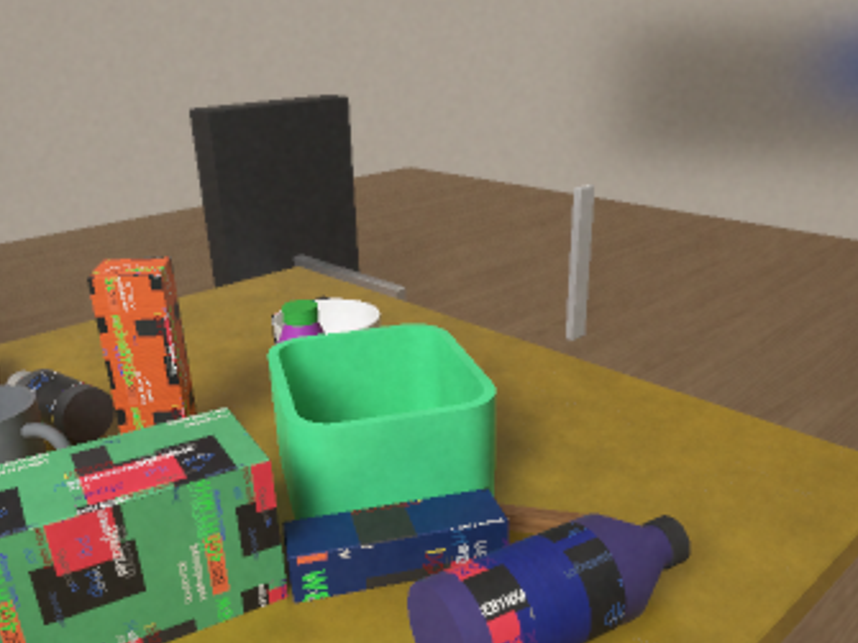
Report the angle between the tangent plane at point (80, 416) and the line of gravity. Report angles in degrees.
1
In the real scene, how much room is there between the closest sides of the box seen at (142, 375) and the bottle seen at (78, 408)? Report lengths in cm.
4
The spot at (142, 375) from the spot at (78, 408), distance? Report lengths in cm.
10
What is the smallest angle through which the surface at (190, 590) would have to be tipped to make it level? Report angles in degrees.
90
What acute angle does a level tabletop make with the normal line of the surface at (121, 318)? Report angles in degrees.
0
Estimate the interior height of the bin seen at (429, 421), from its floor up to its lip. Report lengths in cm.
8
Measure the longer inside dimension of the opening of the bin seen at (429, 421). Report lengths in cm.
15
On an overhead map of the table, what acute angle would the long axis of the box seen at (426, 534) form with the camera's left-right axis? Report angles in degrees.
15
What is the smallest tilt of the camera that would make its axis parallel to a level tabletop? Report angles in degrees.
20
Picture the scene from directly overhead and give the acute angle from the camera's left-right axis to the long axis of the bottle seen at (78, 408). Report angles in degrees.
36
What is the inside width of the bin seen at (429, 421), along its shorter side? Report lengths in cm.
13
